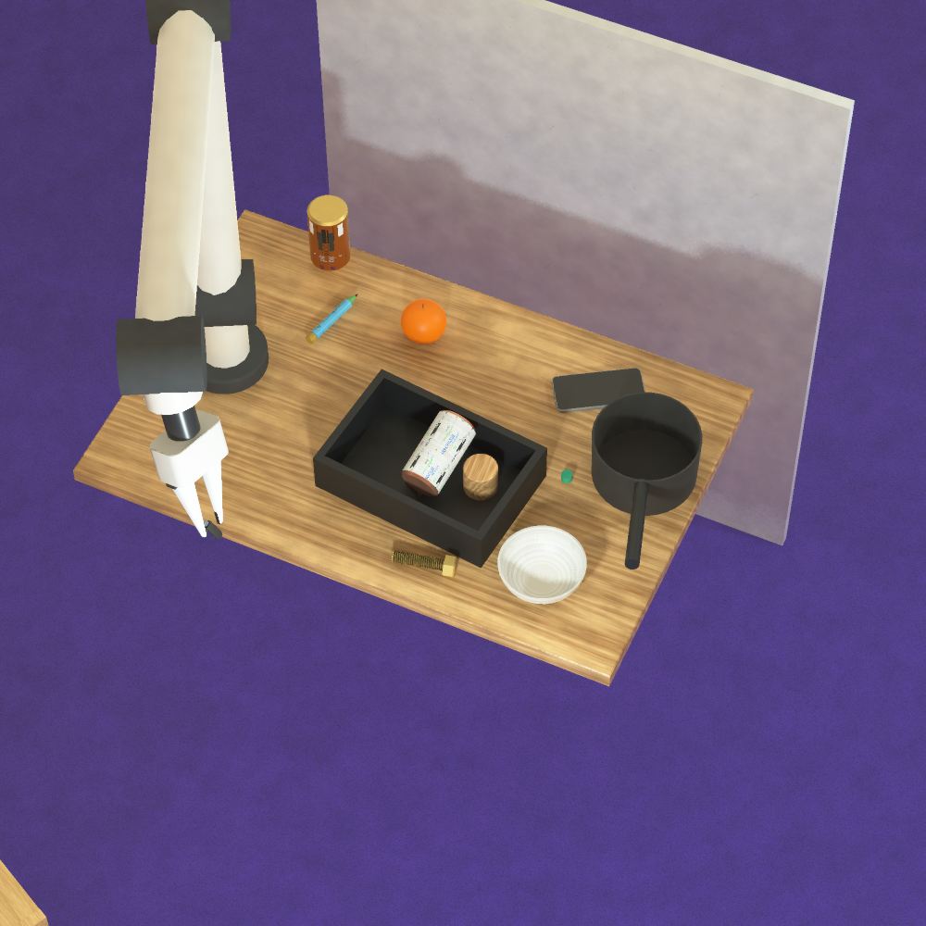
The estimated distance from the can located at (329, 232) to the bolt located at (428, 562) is 61 centimeters.
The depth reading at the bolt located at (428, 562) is 429 centimeters.
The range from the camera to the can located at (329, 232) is 457 centimeters.
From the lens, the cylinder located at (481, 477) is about 434 centimeters away.
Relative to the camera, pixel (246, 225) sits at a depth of 471 centimeters.
